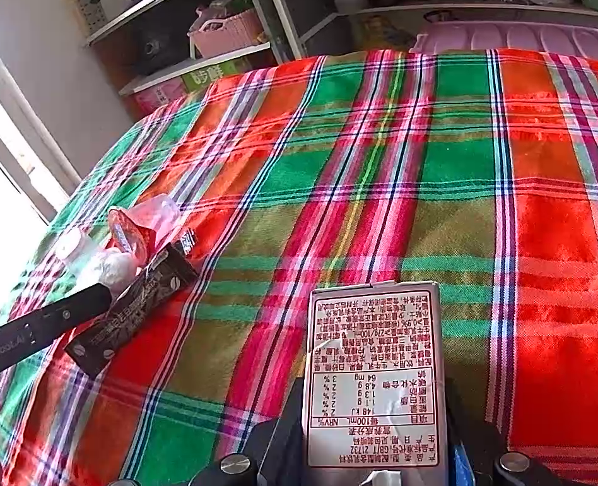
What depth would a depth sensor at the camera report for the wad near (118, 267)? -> About 9 in from the camera.
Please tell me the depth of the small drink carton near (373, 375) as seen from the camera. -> Looks like 4 in.
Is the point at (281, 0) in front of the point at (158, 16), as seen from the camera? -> Yes
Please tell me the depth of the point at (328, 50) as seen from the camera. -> Roughly 42 in.
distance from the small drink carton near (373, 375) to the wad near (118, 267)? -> About 7 in.
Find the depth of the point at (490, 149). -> Roughly 8 in.
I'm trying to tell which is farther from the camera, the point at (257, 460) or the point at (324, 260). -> The point at (324, 260).
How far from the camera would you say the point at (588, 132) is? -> Maybe 8 in.
